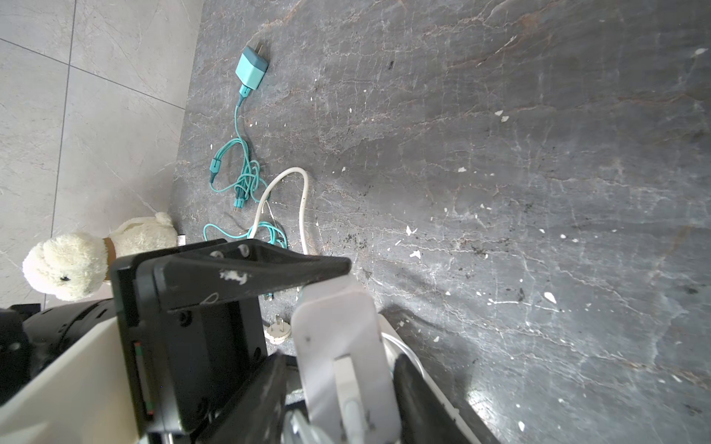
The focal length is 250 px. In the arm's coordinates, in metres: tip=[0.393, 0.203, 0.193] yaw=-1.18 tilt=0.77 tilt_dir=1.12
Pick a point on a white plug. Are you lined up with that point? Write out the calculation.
White plug: at (338, 337)
Going straight down, the gripper lands at: (444, 291)
Offset right in the image: about 0.007 m (measured in the arm's xy plane; from this camera angle, the point appears left of the landing spot)
Offset up in the image: about 0.014 m (measured in the arm's xy plane; from this camera angle, the point appears below the landing spot)
Image right, in the arm's axes = (cos(yaw), sin(yaw)) = (cos(-1.18), sin(-1.18)) = (0.381, -0.925)
Image up, in the arm's axes = (-sin(yaw), cos(yaw)) = (0.925, 0.381)
Move = offset right * image right + offset up * image up = 0.007 * (0.381, -0.925) + 0.014 * (0.925, 0.381) = (0.016, -0.001) m
Target = tip + move = (0.393, 0.203) + (0.016, -0.001) = (0.409, 0.202) m
Length of the move = sqrt(0.016^2 + (-0.001)^2) = 0.016 m
Lined up (within 0.02 m)? 0.016 < 0.02, so yes
